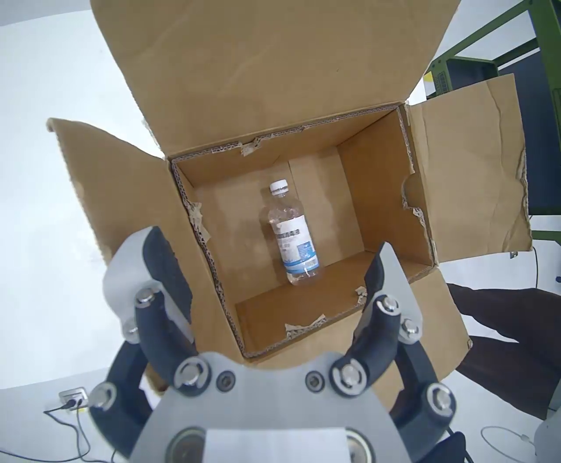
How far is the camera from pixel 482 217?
0.269 m

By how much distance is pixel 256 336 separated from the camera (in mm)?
273

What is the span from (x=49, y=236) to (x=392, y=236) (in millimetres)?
556

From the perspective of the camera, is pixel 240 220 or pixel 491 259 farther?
pixel 491 259

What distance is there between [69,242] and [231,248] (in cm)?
25.4

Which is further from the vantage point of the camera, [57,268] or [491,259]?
[491,259]

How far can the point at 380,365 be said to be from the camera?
6.6cm

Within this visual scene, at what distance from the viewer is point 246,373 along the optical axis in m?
0.061

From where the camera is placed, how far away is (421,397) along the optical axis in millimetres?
65

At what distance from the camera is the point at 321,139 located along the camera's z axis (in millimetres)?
323

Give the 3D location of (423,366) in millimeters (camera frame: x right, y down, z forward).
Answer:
(56, 50, 74)

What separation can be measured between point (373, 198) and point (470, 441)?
2.517m

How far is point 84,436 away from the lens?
32.73 inches

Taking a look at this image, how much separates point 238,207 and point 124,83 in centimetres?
26.9

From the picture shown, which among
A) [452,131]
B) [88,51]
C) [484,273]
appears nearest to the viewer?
[452,131]

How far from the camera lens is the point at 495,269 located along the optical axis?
149.6cm

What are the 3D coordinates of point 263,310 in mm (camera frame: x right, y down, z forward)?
(-16, 123, 331)

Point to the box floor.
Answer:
[244,240]
